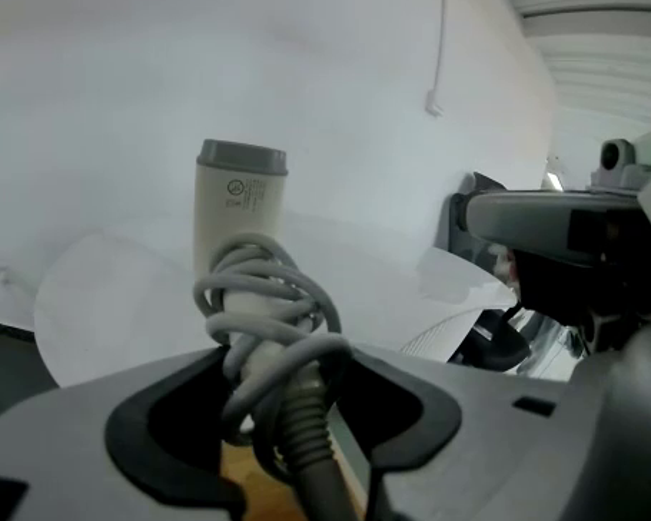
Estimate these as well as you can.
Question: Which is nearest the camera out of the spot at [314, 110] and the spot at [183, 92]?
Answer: The spot at [183, 92] is closer.

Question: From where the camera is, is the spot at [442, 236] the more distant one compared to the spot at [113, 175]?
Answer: yes

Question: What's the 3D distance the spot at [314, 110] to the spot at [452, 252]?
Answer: The distance is about 939 millimeters.

